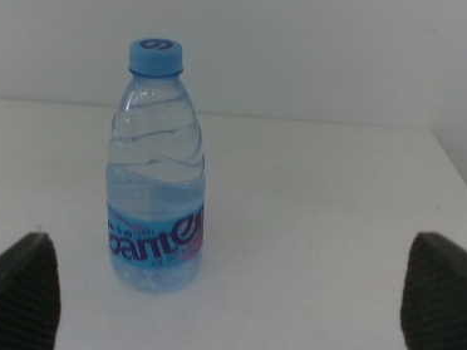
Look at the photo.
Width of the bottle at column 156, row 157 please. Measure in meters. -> 0.059
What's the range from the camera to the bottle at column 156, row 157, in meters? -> 0.336
